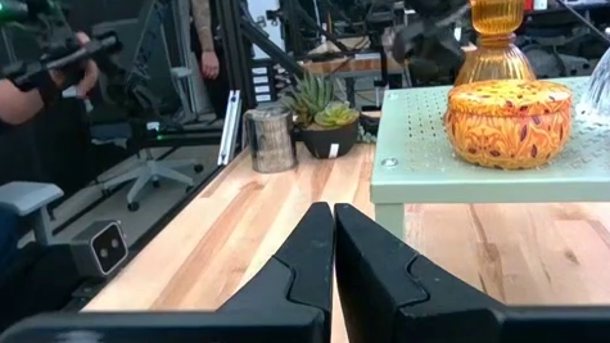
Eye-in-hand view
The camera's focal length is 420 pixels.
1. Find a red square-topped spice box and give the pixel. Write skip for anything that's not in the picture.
skip
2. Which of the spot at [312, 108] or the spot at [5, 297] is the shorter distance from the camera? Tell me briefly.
The spot at [5, 297], I think.
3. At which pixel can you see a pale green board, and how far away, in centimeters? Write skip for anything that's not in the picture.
[507, 186], 21 centimeters
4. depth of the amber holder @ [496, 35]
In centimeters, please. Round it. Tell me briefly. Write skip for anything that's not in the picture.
Estimated at 28 centimeters.
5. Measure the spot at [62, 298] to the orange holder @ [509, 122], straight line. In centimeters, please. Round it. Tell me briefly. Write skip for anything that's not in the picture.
Estimated: 43 centimeters.
